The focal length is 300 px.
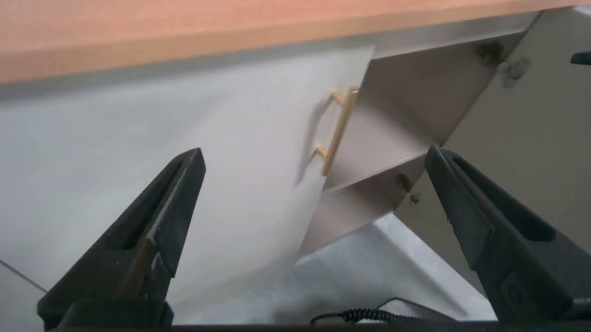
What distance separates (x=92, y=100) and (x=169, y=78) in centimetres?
5.0

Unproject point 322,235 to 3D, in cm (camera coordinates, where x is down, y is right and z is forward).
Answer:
(18.5, 8.0, 82.9)

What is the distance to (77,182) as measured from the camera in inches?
9.19

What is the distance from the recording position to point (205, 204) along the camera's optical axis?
35.8cm

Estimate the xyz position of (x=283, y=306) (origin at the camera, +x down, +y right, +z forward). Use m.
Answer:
(0.381, -0.029, 0.825)

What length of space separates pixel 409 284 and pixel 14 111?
39.34 inches

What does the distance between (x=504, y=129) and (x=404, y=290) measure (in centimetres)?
56.3

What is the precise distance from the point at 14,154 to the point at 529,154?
0.736 m

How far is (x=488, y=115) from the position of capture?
0.604 meters

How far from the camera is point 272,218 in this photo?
0.492 metres

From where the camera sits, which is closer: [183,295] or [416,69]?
[183,295]

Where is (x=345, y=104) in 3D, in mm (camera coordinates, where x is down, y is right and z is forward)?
(-72, 59, 340)

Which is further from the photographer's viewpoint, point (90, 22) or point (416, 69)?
point (416, 69)

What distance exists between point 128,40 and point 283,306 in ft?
2.616

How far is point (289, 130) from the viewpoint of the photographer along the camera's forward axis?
0.336m

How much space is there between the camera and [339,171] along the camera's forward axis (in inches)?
25.08

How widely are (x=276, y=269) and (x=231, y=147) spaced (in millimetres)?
528

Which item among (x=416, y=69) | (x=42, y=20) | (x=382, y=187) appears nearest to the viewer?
(x=42, y=20)

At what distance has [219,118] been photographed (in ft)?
0.867

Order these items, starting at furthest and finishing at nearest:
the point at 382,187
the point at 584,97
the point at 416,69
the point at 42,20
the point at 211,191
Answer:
the point at 382,187, the point at 416,69, the point at 584,97, the point at 211,191, the point at 42,20

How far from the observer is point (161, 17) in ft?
0.665

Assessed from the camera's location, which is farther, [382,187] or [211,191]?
[382,187]

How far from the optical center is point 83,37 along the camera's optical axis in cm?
17.1
